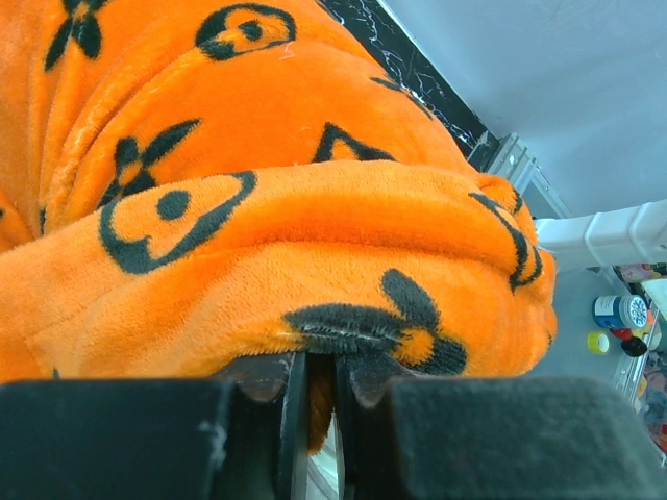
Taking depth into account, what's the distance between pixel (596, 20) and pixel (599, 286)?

about 52.8 cm

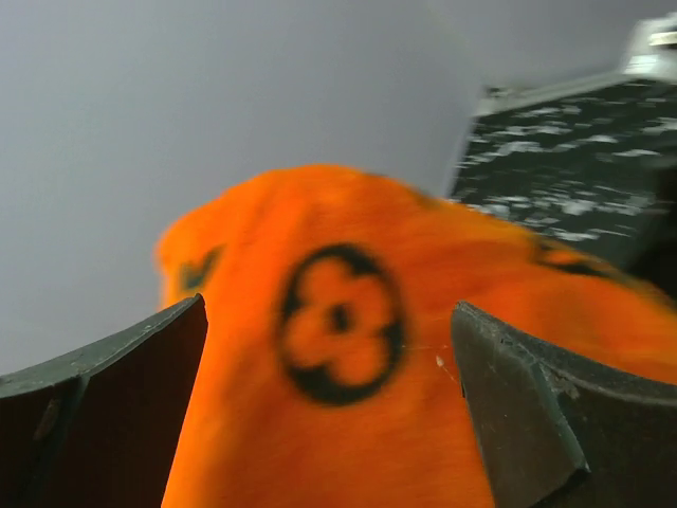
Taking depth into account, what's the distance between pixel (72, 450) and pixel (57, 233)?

about 56.3 cm

